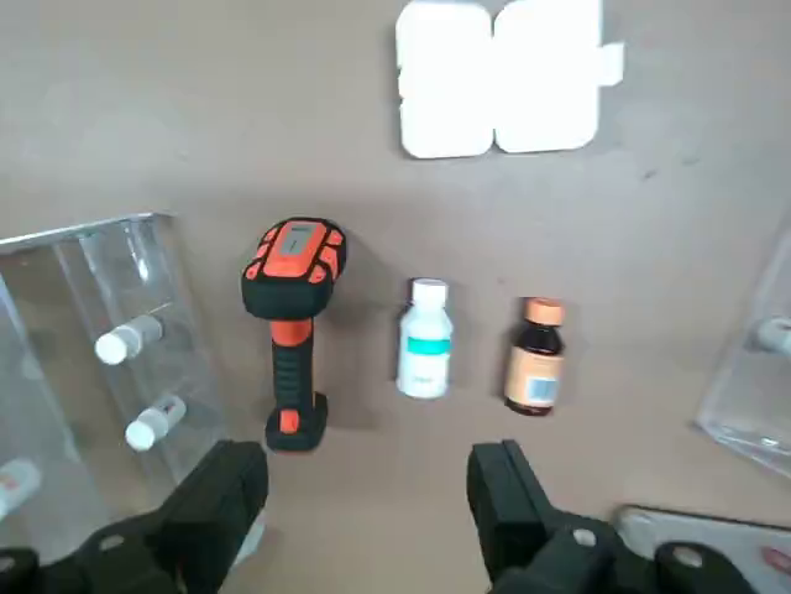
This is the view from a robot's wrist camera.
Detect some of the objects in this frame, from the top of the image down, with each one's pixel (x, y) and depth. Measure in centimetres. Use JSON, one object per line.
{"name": "orange black barcode scanner", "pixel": [294, 270], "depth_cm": 35.2}
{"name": "white bottle", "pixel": [427, 329], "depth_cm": 40.6}
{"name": "white bottle", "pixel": [125, 342], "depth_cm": 41.2}
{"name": "brown bottle", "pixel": [535, 365], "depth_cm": 40.8}
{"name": "clear plastic bin", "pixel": [747, 406], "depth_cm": 44.8}
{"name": "clear plastic bin", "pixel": [66, 411], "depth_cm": 49.6}
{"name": "white bottle", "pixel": [161, 417], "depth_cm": 44.8}

